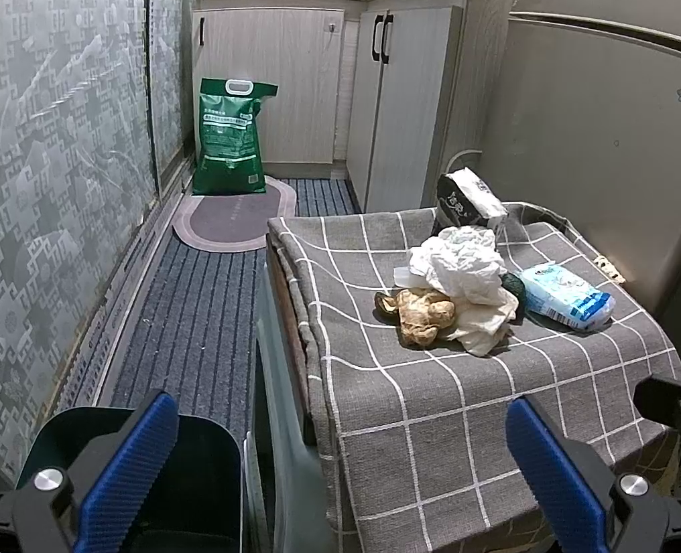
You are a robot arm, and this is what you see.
1. How far does pixel (x=234, y=76) lie from the point of view of this shot, in mm?
Maybe 1315 millimeters.
2. What is the depth value of pixel (x=241, y=533), in mm?
Depth: 275 millimeters.
3. Give me the depth of pixel (x=432, y=148). (in mm)
It's about 663 millimeters away.
4. What's the camera's distance to pixel (x=348, y=160), in mm?
Its depth is about 1515 millimeters.
5. What distance separates pixel (x=234, y=76) from pixel (x=432, y=148), in mm?
The distance is about 978 millimeters.
